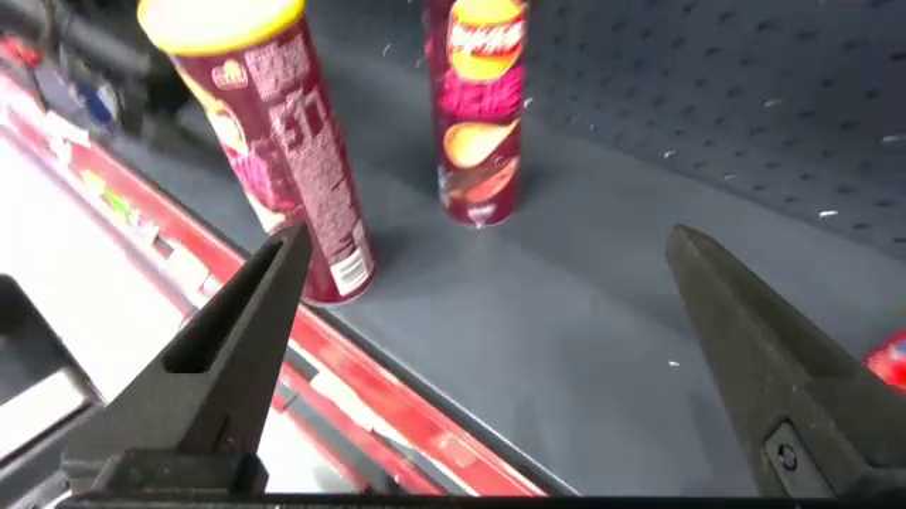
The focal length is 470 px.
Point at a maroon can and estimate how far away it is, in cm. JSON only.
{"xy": [476, 27], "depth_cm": 24.9}
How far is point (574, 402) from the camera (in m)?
0.285
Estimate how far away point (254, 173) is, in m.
0.230
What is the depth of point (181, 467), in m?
0.064
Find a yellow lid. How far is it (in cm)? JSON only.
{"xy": [193, 27], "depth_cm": 17.8}
